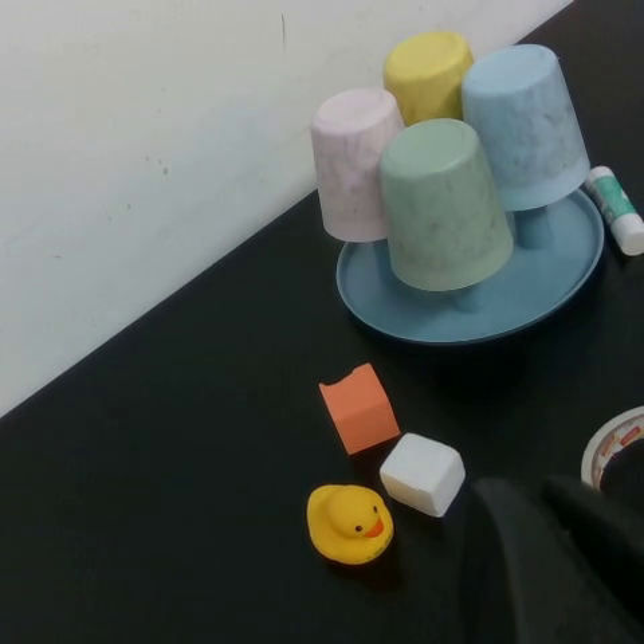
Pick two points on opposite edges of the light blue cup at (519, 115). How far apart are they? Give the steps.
Real span ≈ 9.8 cm
Edges: (499, 51), (547, 204)
Apparent span = sqrt((547 - 499)^2 + (204 - 51)^2) = 160 px
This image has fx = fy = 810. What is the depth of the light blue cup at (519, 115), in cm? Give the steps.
Depth = focal length * real span / apparent span = 810 * 9.8 / 160 = 49.6 cm
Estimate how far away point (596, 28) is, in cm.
76.5
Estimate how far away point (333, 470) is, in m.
0.500
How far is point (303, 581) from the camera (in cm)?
45.0
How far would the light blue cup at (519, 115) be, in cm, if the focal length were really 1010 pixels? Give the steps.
Depth = focal length * real span / apparent span = 1010 * 9.8 / 160 = 61.9 cm
